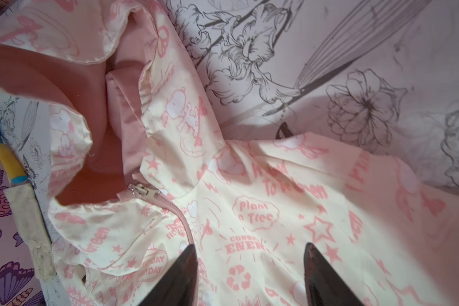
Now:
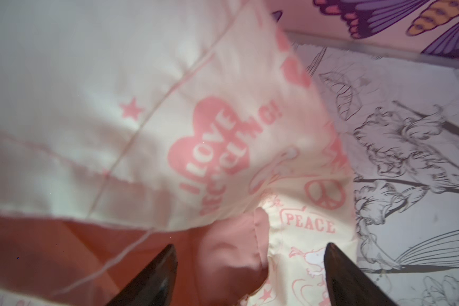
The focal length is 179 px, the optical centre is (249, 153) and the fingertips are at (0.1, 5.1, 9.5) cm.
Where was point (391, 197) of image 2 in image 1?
[273, 19]
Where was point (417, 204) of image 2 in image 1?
[302, 9]
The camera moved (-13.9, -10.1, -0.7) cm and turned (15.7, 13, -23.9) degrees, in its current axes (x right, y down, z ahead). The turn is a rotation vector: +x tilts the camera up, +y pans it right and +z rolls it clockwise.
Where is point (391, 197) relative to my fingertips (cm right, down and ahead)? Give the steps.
Same point in image 1: (273, 19)
Lens distortion: small
Without the rotation = (273, 19) rotated by (-15.7, -13, 23.9) degrees = (267, 95)
Disparity in x = 267 - 391 = -124 px
Pixels from centre = 267 - 249 = 18 px
Depth = (focal length × move right - pixels from centre × move ahead) / disparity = (179 × (-13.9) - 18 × (-0.7)) / (-124) = (-2488.1 - (-12.6)) / (-124) = -2475.5 / (-124) = 20.0 cm
Right of the camera ≈ 15.9 cm
Down from the camera ≈ 4.6 cm
From the fingertips = (right, down, depth) - fingertips = (15.9, 4.6, 20.0) - (0.1, 5.1, 9.5) = (15.8, -0.5, 10.5) cm
If I closed now, would that point be between the fingertips? no
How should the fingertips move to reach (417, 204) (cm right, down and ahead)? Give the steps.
Same point in image 1: (302, 9)
Lens distortion: small
Without the rotation = (302, 9) rotated by (-15.7, -13, 23.9) degrees = (291, 100)
Disparity in x = 291 - 417 = -126 px
Pixels from centre = 291 - 249 = 42 px
Depth = (focal length × move right - pixels from centre × move ahead) / disparity = (179 × (-13.9) - 42 × (-0.7)) / (-126) = (-2488.1 - (-29.4)) / (-126) = -2458.7 / (-126) = 19.5 cm
Right of the camera ≈ 18.4 cm
Down from the camera ≈ 5.2 cm
From the fingertips = (right, down, depth) - fingertips = (18.4, 5.2, 19.5) - (0.1, 5.1, 9.5) = (18.3, 0.1, 10.0) cm
If I closed now, would that point be between the fingertips? no
